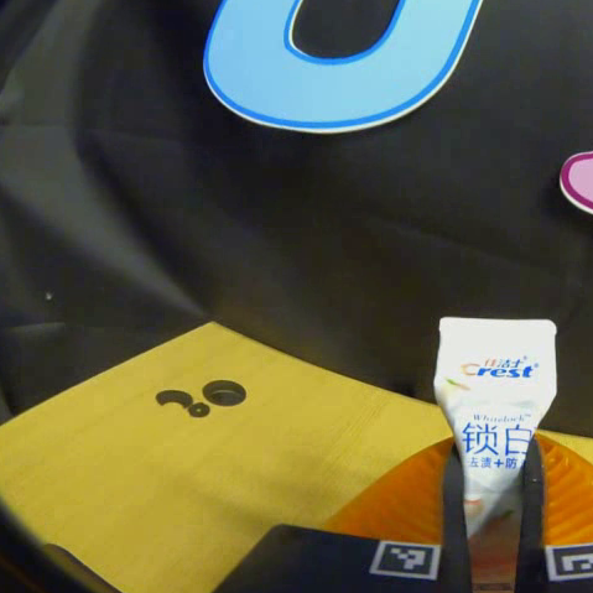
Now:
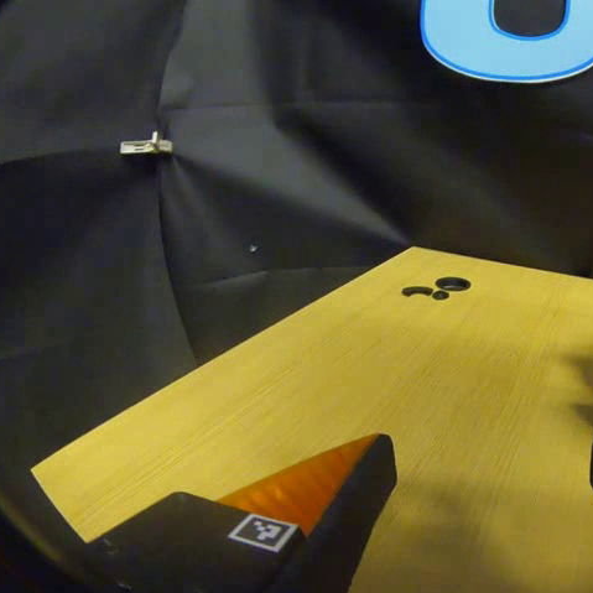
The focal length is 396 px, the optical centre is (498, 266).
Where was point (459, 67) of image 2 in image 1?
[230, 101]
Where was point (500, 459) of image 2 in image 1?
out of view
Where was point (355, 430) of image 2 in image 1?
out of view
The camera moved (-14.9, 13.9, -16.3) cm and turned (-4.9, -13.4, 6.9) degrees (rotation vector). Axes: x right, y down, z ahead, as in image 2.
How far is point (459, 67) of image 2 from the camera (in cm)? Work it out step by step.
In image 1: (230, 101)
Lens distortion: too large to triangulate
Depth: about 50.5 cm
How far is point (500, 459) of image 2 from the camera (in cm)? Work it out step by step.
In image 1: out of view, so can't triangulate
Depth: about 26.2 cm
